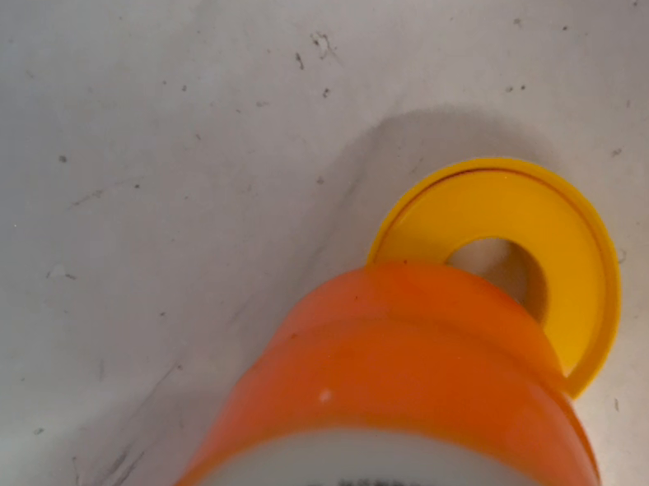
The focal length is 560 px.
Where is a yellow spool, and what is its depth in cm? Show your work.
Pixel: (492, 220)
Edges: (412, 188), (618, 321)
Apparent size = √((618 − 412)² + (321 − 188)²) = 245 px
Actual size ≈ 5.3 cm
Depth = focal length × actual size / apparent size = 560 × 5.3 / 245 = 12.1 cm
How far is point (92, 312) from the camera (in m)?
0.13
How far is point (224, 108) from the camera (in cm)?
13.2
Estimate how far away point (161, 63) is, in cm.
13.0
